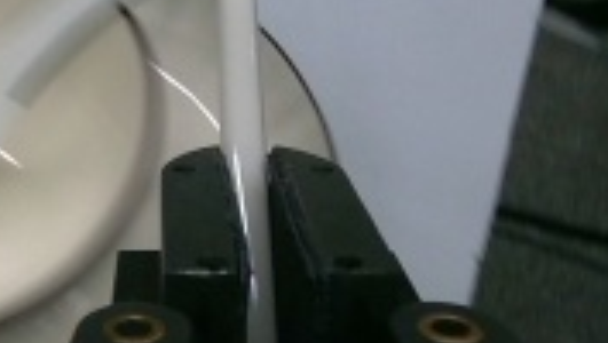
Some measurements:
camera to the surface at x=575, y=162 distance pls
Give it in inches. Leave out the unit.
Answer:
47.4
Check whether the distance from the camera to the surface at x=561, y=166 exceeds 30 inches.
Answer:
Yes.
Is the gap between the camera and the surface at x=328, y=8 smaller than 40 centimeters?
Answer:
Yes.
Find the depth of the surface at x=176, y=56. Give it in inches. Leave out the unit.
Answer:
9.6
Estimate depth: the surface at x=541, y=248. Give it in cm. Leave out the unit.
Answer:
110.2
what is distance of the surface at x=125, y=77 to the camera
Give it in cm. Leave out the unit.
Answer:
17.1
